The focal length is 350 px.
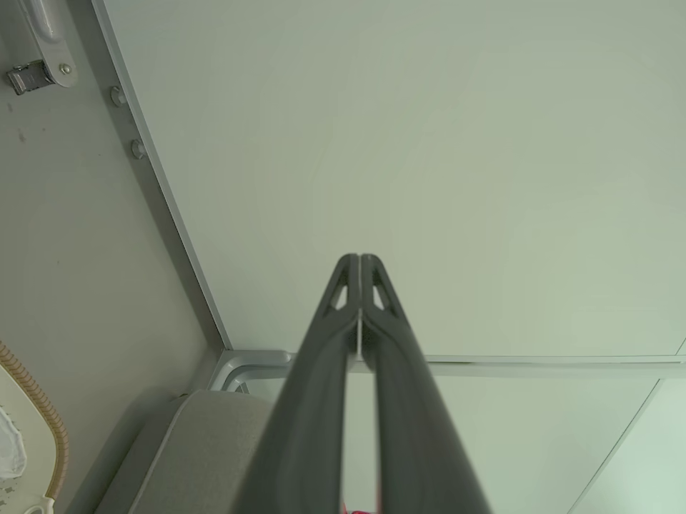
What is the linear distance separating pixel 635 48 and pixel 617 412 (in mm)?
864

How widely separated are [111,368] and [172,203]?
329 mm

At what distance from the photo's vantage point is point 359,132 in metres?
0.58

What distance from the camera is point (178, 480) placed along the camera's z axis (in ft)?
1.89

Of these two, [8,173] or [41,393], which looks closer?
[41,393]

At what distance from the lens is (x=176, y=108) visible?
23.23 inches

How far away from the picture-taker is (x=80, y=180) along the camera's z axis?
56.6cm

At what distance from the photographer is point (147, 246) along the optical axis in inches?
28.63

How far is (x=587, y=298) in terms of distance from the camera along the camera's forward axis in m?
0.69

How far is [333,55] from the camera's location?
1.703ft

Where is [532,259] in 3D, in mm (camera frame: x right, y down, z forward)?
(364, 5, 661)

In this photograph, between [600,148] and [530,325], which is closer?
[600,148]

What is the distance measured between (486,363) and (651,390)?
396 millimetres

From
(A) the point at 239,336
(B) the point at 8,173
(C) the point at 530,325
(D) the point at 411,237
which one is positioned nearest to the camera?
(B) the point at 8,173

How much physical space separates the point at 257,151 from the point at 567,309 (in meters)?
0.70

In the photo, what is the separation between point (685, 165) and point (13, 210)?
3.259 ft

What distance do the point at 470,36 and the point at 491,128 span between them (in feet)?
0.46

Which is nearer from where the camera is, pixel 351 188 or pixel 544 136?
pixel 544 136

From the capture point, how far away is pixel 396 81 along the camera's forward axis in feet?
1.74

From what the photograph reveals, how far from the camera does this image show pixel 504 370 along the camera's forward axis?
33.07 inches

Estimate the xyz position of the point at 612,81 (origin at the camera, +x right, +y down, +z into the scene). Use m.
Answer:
(0.385, -0.251, 0.469)

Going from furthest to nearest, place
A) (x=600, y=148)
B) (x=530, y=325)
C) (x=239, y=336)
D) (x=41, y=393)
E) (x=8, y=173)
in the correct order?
(x=239, y=336) > (x=530, y=325) > (x=600, y=148) > (x=8, y=173) > (x=41, y=393)

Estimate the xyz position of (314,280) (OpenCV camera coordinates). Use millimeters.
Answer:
(-63, 52, 773)
